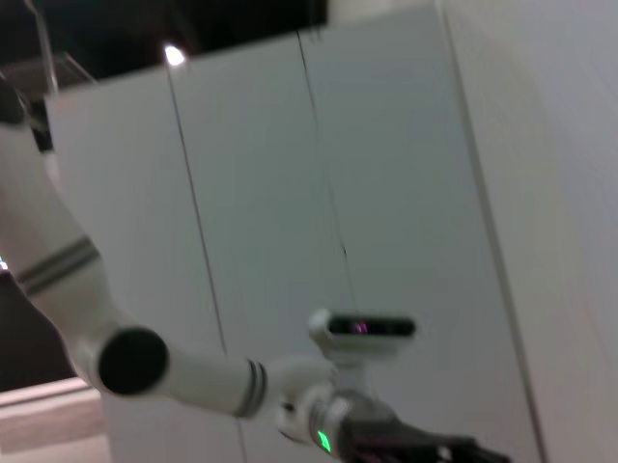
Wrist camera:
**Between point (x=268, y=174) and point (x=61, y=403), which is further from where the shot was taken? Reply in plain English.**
Comparing point (x=268, y=174) and point (x=61, y=403), the more distant object is point (x=61, y=403).

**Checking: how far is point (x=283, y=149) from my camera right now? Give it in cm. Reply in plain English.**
The range from the camera to point (x=283, y=149) is 162 cm.

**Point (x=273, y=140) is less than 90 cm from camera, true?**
No

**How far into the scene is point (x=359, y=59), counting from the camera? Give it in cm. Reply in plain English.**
Point (x=359, y=59) sits 162 cm from the camera.

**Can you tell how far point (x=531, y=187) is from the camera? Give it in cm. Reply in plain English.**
Point (x=531, y=187) is at a depth of 119 cm.

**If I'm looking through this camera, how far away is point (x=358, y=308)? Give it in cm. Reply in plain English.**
In this image, the depth of point (x=358, y=308) is roughly 157 cm.

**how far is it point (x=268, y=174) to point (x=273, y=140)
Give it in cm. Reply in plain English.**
The Euclidean distance from point (x=268, y=174) to point (x=273, y=140) measures 10 cm.

